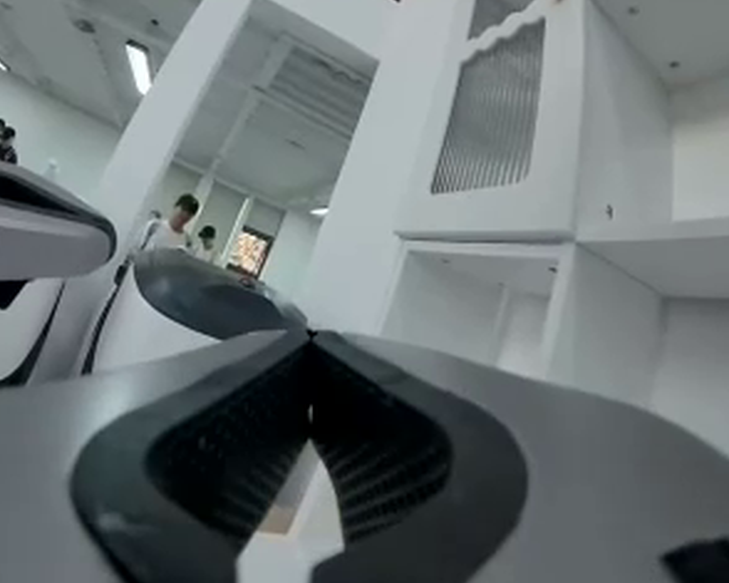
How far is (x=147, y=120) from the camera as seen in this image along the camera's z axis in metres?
1.312

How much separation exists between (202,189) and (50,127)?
265.8 cm

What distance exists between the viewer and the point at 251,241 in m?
5.620

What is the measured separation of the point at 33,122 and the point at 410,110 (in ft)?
20.130

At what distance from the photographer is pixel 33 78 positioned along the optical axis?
12.451 ft

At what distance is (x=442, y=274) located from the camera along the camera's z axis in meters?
0.601

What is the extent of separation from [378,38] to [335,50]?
0.825 ft

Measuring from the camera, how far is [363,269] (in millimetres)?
1219

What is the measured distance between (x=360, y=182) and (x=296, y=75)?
5.149ft

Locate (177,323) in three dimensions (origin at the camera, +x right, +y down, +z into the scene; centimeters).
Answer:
(-41.2, 9.1, 81.5)

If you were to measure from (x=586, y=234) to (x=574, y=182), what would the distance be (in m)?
0.050

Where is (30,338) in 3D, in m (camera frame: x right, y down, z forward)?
(-0.737, 0.167, 0.707)

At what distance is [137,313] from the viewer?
2.658 feet

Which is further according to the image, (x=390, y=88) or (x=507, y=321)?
(x=390, y=88)

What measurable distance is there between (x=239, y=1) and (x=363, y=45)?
707mm

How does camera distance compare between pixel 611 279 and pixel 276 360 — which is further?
pixel 611 279

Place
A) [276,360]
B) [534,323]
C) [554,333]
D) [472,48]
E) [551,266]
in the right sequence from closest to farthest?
[276,360] < [554,333] < [551,266] < [472,48] < [534,323]

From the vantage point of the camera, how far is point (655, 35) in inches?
14.31

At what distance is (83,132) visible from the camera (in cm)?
441.4

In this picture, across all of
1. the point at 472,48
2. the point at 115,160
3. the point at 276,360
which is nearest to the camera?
the point at 276,360

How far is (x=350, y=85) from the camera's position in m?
2.420

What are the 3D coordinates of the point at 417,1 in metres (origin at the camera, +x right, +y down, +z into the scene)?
(0.313, -1.413, 1.504)

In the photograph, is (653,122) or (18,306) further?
(18,306)
